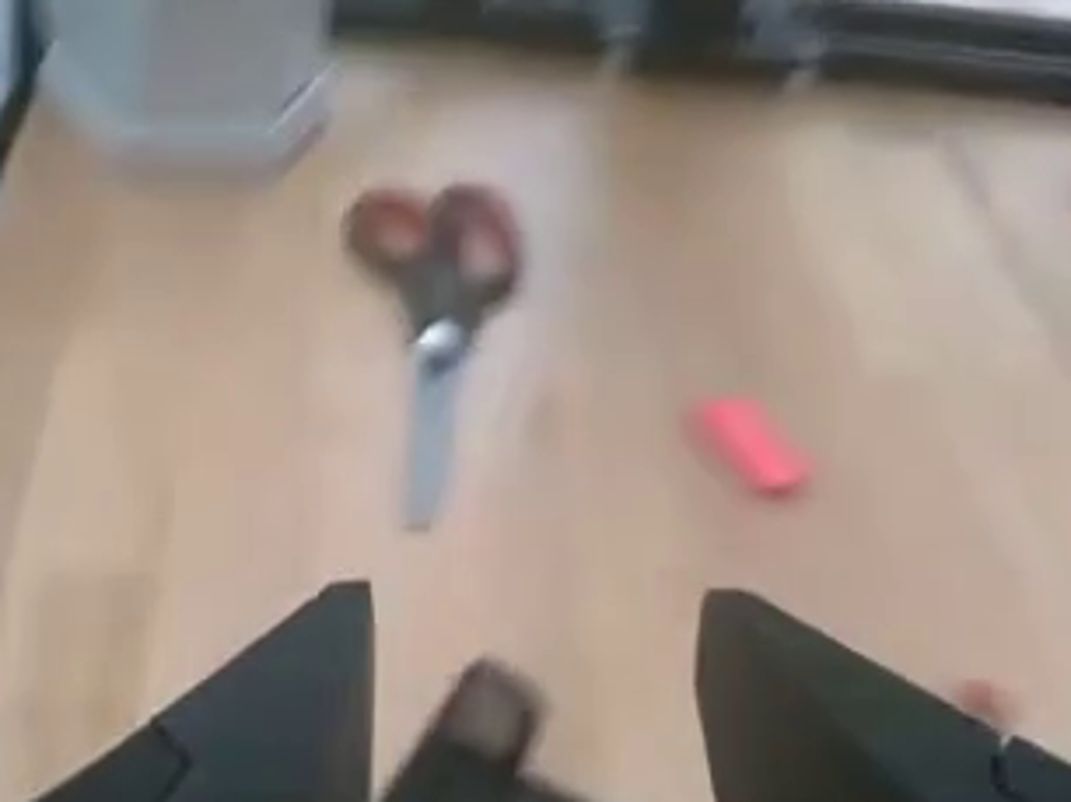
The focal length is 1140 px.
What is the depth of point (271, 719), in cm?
7.5
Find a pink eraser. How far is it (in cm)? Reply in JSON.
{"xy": [754, 450], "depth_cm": 43.4}
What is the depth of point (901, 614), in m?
0.395
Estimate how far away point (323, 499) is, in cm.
40.0
